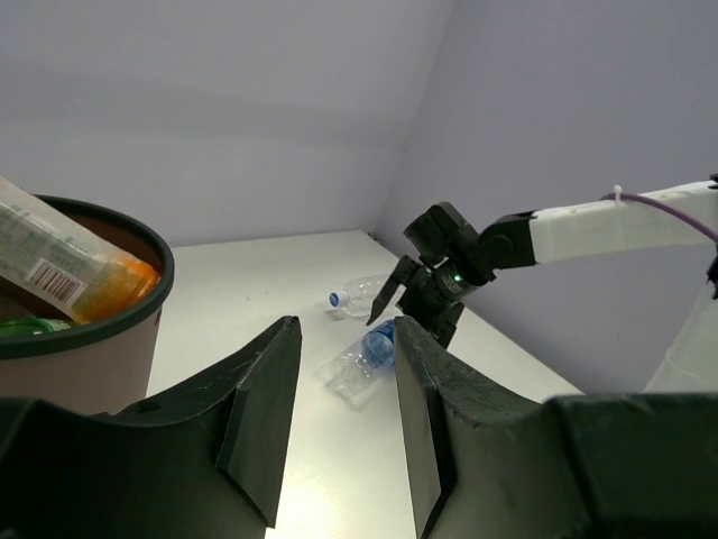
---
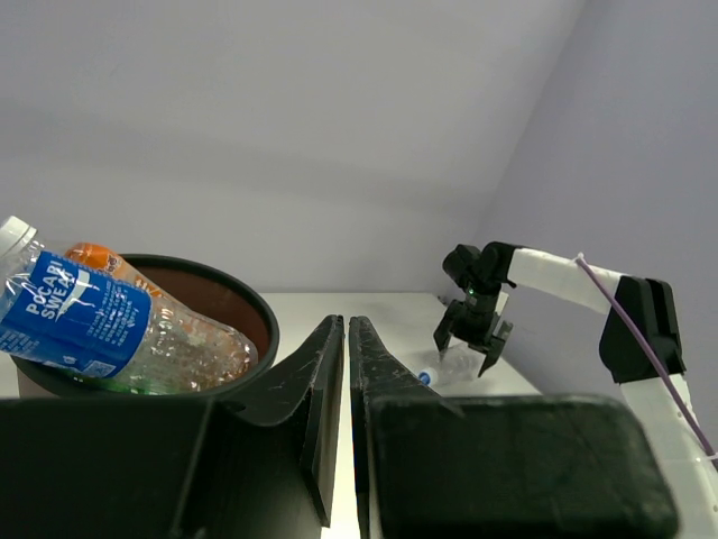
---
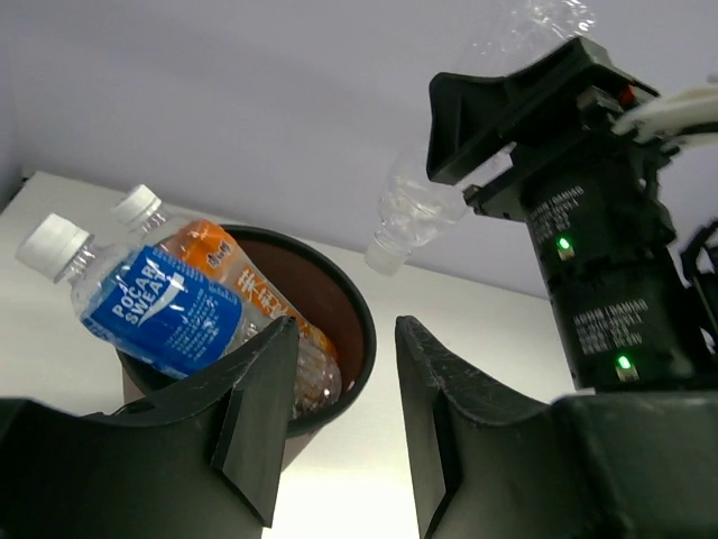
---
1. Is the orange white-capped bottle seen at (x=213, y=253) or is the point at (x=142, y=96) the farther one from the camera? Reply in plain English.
The point at (x=142, y=96) is deeper.
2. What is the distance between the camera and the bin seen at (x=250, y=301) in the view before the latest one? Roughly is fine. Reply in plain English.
Its depth is about 0.41 m.
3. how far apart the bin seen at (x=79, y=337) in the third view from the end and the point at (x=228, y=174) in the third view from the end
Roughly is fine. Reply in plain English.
About 0.63 m.
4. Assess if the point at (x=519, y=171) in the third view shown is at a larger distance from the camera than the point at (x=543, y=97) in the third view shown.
yep
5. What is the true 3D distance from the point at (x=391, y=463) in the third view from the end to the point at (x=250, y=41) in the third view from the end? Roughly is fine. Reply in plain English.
Around 0.69 m.
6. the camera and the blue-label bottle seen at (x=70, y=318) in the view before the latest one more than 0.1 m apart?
yep
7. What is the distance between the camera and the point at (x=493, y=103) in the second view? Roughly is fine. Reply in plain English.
Roughly 0.96 m from the viewpoint.
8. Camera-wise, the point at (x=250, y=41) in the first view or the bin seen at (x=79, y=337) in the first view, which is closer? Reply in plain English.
The bin seen at (x=79, y=337) in the first view is the nearer one.
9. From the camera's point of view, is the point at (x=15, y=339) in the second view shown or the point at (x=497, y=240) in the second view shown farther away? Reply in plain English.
The point at (x=497, y=240) in the second view shown is further.
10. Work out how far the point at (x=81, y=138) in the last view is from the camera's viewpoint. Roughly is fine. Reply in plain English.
0.65 m from the camera.
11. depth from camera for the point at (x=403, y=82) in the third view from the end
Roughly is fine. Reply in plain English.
The camera is 0.99 m from the point at (x=403, y=82) in the third view from the end.
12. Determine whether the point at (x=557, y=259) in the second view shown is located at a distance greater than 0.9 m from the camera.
nope
